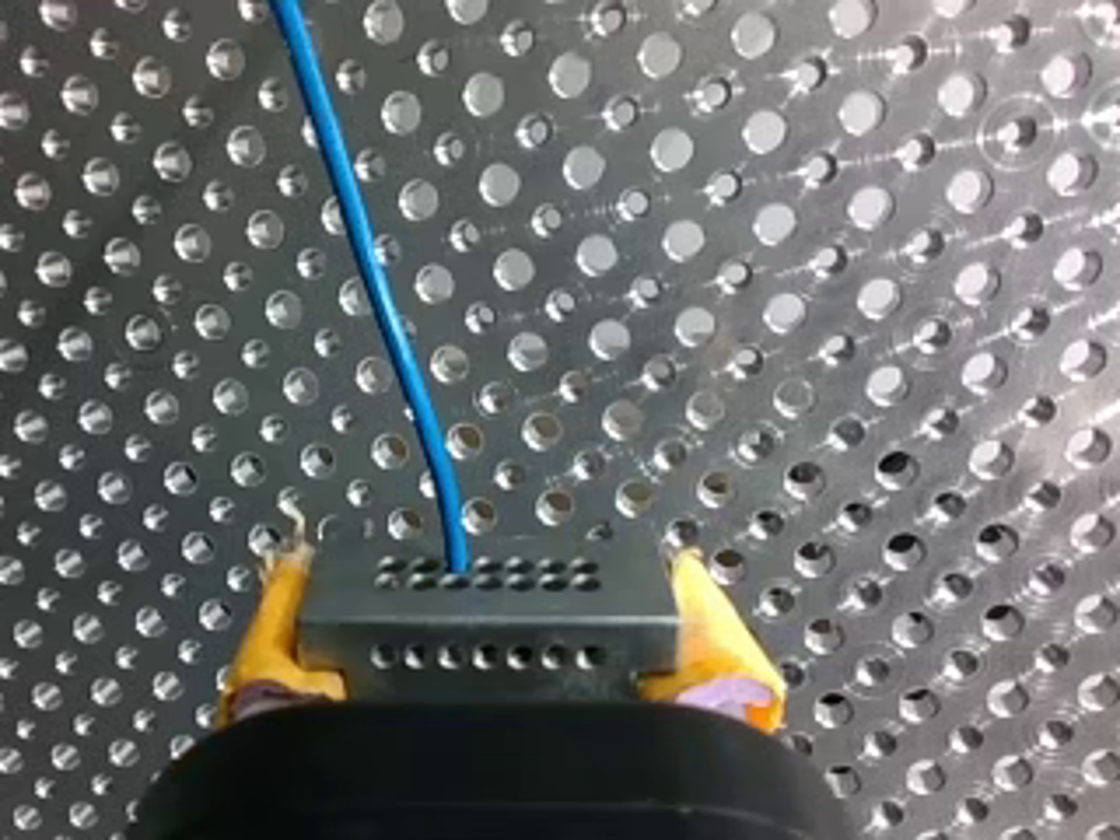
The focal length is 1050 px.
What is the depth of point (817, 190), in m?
0.233
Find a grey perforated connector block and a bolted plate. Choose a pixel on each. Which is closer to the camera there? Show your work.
Grey perforated connector block: at (540, 628), depth: about 11.1 cm
Bolted plate: at (792, 246), depth: about 23.7 cm
Depths: 11.1 < 23.7
Closer to the camera: grey perforated connector block
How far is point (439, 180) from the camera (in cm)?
24.9
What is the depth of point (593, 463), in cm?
26.2
